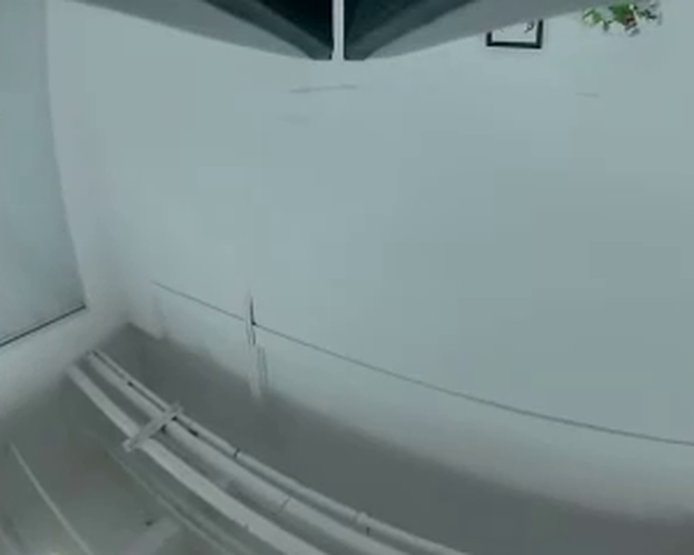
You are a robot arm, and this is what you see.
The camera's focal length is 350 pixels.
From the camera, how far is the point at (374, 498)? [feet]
I'd estimate 6.4 ft.
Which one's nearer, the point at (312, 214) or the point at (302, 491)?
Pretty sure it's the point at (312, 214).
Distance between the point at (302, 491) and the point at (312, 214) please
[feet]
Looks like 4.2 ft.
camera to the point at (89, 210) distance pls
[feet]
About 6.7 ft.
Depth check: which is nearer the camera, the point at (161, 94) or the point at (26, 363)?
Looks like the point at (161, 94).
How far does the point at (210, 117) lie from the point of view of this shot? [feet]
Depth: 4.6 ft.
